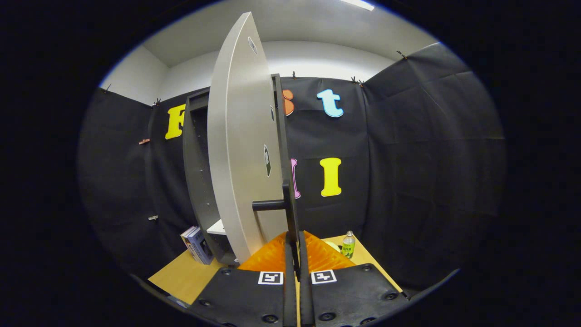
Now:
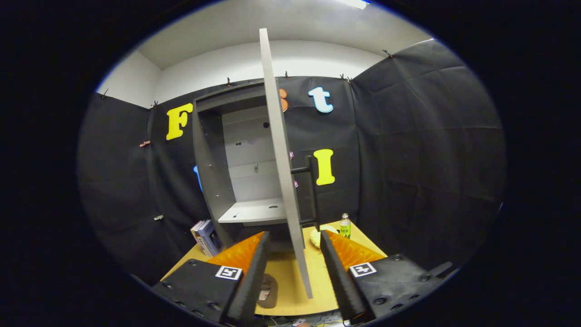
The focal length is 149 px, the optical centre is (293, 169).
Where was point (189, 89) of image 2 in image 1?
[193, 88]
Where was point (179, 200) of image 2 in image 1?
[174, 202]
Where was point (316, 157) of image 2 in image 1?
[322, 166]
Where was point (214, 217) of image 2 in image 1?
[203, 226]
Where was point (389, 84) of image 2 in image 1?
[404, 87]
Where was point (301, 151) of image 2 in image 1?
[306, 158]
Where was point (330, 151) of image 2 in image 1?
[338, 160]
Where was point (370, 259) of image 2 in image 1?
on the gripper
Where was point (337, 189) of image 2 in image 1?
[343, 202]
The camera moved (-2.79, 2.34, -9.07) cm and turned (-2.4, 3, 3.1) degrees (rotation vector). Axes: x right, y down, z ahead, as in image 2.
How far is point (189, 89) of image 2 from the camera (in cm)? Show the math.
In image 1: (193, 88)
Lens distortion: too large to triangulate
Depth ~ 84.1 cm
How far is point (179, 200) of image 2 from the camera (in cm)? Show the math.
In image 1: (174, 202)
Lens distortion: too large to triangulate
Depth ~ 82.8 cm
